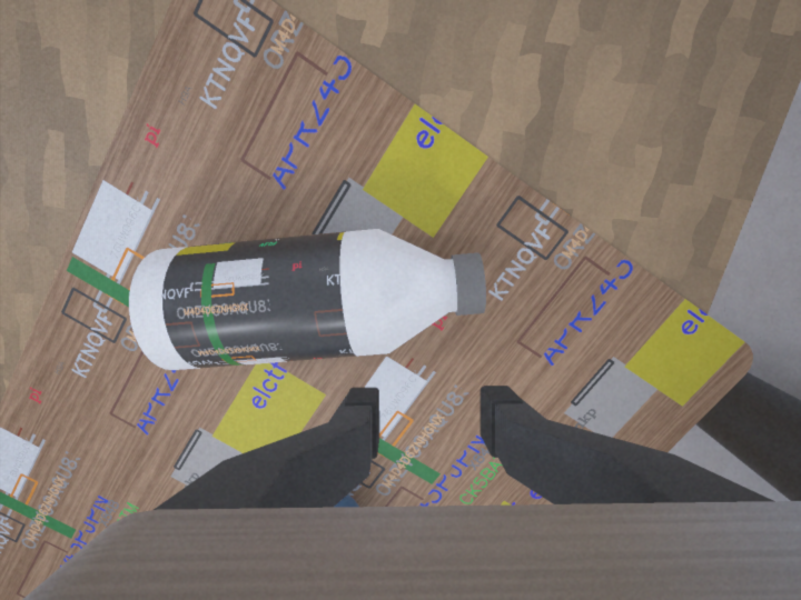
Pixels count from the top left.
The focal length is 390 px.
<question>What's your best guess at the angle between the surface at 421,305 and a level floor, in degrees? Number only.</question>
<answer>31</answer>
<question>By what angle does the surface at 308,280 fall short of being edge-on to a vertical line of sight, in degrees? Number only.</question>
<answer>63</answer>
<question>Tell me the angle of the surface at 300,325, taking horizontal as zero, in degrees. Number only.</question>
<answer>9</answer>
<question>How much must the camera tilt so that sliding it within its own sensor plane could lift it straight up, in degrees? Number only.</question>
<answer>75</answer>
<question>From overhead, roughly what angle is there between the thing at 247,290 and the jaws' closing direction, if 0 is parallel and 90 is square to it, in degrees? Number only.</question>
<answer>5</answer>
